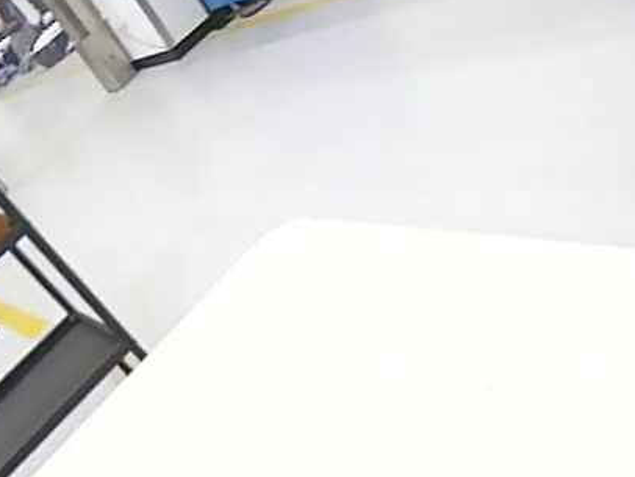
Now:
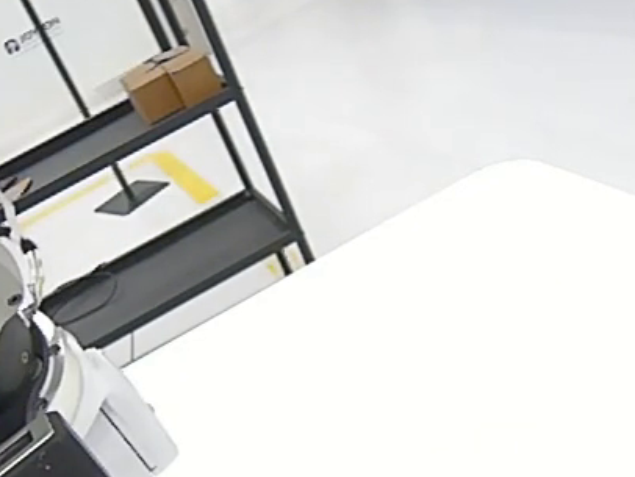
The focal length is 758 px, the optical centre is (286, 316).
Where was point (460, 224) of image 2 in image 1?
[250, 295]
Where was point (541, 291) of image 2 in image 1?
[333, 335]
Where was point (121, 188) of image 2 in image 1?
out of view
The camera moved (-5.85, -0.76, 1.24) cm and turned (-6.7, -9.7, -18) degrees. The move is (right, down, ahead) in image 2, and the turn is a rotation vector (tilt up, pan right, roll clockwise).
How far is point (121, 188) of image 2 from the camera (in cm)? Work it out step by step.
In image 1: out of view, so can't triangulate
Depth by eye ≈ 336.0 cm
